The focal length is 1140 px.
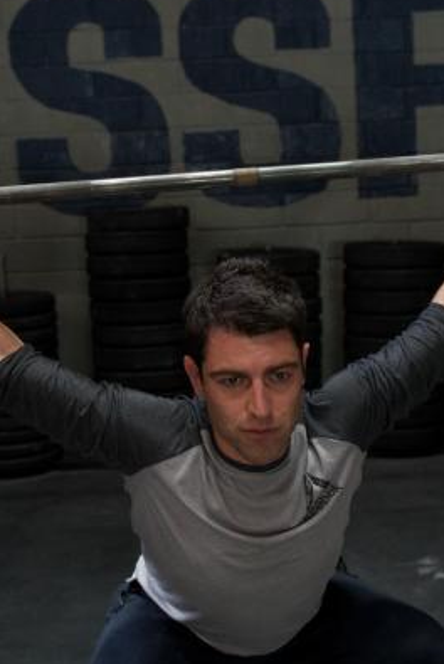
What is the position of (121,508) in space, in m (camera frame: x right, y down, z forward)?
(-0.36, 0.64, 4.12)

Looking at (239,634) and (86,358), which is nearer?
(239,634)

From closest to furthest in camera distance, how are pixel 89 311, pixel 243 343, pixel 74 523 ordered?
pixel 243 343, pixel 74 523, pixel 89 311

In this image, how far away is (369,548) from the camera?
361 cm

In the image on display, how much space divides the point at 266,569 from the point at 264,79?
340 centimetres

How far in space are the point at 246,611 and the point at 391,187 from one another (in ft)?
11.0

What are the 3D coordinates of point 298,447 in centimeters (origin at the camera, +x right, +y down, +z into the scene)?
(12, 18, 182)

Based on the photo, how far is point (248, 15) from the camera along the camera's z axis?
15.9 ft

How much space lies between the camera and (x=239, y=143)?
4.88m

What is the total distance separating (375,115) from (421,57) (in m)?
0.31

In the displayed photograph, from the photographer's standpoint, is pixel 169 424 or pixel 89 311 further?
pixel 89 311

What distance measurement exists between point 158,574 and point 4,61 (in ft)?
11.3

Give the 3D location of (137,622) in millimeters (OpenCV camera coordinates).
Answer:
(-142, 485, 1906)

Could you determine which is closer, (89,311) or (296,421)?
(296,421)

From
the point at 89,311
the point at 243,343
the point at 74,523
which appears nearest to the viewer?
the point at 243,343

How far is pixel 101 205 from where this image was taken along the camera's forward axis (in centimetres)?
491

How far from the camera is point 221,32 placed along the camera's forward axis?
4.84m

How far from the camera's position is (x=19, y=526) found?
3.97 metres

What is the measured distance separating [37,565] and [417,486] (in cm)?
148

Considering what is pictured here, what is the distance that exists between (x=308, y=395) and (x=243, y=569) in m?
0.32

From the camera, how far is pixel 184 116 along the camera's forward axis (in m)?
4.86

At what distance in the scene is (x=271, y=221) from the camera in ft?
16.2

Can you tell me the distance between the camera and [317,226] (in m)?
4.95
